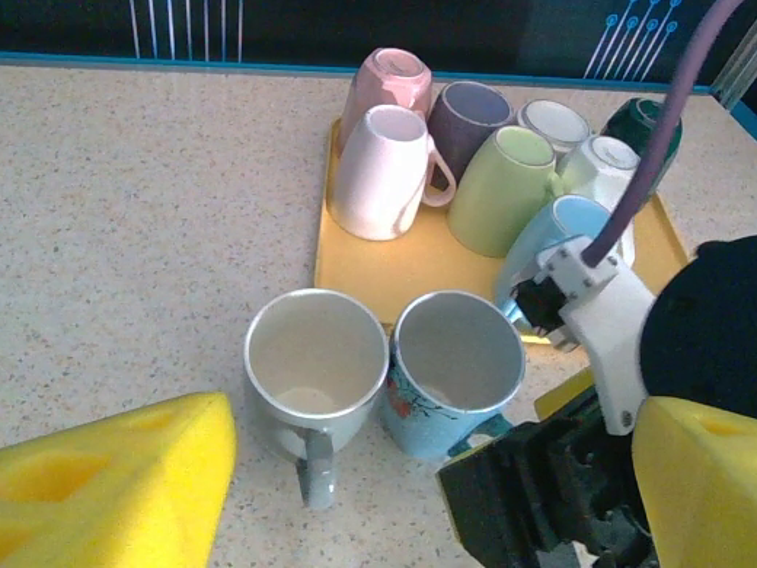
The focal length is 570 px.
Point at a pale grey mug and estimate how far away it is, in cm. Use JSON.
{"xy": [313, 376], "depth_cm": 38.8}
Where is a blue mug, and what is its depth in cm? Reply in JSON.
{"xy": [452, 372], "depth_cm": 40.0}
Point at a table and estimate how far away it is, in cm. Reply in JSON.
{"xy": [120, 233], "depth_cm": 45.5}
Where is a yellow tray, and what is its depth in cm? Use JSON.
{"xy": [396, 270], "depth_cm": 49.5}
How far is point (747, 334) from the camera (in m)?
0.136
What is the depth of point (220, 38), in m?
0.650
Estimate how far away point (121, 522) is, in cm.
6.2
